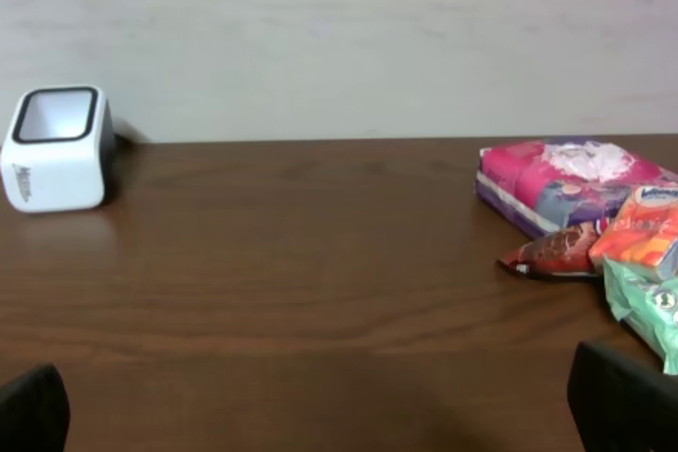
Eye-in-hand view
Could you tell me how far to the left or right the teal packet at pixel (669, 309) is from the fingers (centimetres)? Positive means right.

22.5

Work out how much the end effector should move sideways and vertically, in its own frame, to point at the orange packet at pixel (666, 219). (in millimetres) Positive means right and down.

(246, 71)

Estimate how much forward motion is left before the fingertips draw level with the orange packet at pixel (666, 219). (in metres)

0.238

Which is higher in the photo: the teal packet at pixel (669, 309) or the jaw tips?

the teal packet at pixel (669, 309)

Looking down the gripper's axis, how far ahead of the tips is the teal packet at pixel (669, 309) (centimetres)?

18.5

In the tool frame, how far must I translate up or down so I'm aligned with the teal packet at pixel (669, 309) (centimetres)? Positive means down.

10.9

